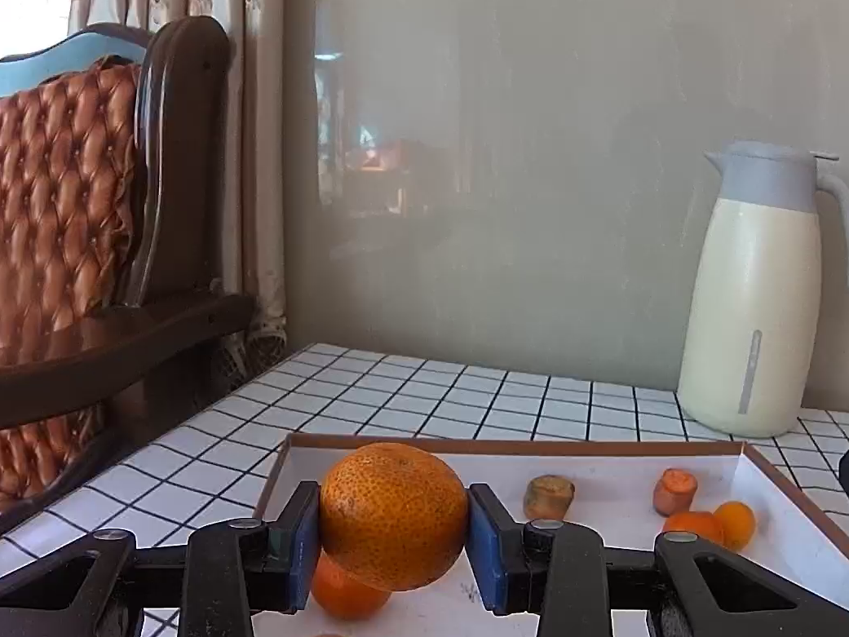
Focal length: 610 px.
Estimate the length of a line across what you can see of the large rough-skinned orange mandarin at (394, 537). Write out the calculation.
Physical size ≈ 3.3 cm
Endpoints: (394, 443), (394, 591)
Size in pixels = 591 - 443 = 148 px
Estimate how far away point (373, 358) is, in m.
0.708
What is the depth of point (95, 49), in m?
0.660
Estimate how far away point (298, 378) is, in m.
0.634
